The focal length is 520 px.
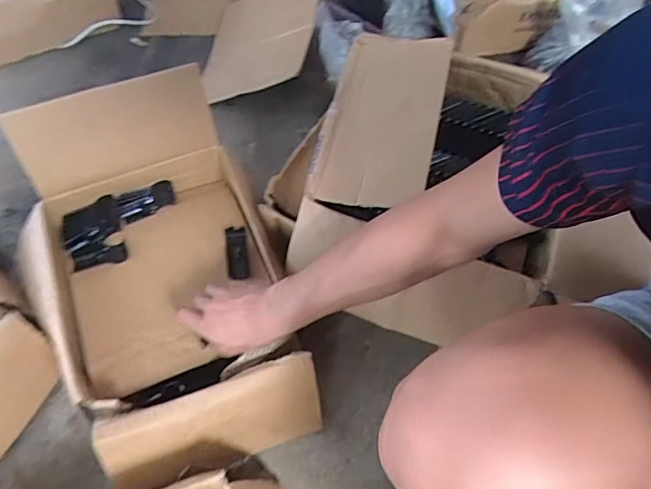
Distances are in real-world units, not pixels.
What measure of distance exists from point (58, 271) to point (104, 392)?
0.577 feet

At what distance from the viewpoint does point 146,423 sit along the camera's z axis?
58.9 centimetres

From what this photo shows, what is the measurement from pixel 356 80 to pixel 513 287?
0.334 meters

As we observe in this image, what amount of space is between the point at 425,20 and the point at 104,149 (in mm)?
587

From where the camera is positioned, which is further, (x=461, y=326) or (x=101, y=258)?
(x=101, y=258)

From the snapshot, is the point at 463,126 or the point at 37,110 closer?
the point at 37,110

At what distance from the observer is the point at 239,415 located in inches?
24.65

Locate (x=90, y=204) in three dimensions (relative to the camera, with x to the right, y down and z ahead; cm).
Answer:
(-35.6, -6.1, 77.8)

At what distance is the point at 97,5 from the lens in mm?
1097

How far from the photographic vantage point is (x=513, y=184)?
38.2 centimetres

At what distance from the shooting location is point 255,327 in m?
0.590

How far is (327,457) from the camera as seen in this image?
698 millimetres

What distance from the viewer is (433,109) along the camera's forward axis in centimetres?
66.1

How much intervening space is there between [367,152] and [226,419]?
1.207 ft

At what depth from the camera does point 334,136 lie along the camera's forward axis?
2.207 feet

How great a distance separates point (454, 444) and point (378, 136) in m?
0.457

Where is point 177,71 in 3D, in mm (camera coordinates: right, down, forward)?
(-198, -232, 683)

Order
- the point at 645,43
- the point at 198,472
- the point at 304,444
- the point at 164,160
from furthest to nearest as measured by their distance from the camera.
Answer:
the point at 164,160
the point at 304,444
the point at 198,472
the point at 645,43

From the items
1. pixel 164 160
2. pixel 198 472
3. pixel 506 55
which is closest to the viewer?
pixel 198 472

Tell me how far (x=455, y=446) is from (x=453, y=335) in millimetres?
386

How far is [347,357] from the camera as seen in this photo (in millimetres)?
781

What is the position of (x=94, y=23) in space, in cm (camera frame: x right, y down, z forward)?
(-50.9, -48.8, 111.7)

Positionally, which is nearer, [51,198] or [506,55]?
[51,198]
